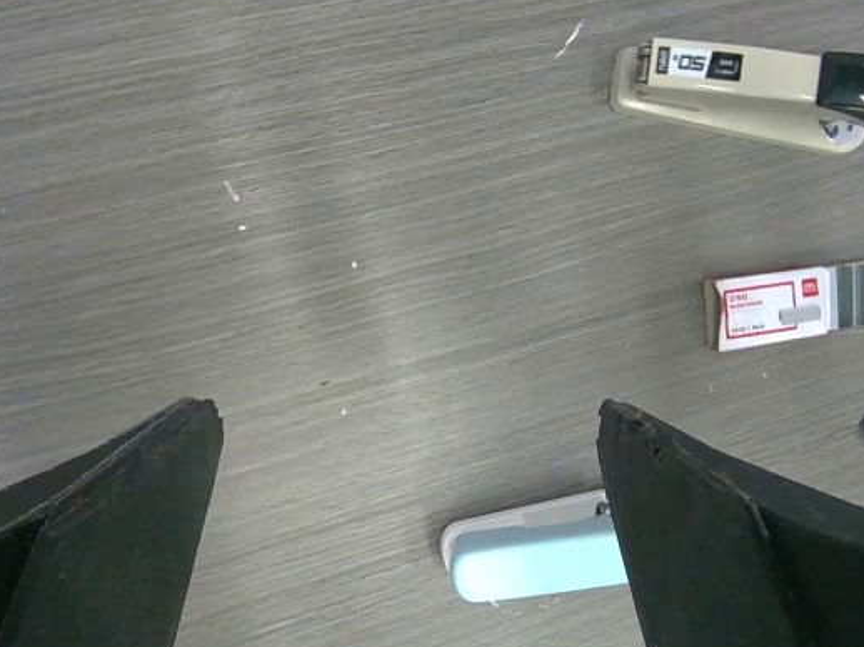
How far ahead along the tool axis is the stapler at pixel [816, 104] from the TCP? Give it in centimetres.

19.7

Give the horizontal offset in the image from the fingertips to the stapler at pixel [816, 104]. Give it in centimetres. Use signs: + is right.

19.4

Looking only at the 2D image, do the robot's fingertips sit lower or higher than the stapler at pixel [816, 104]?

lower

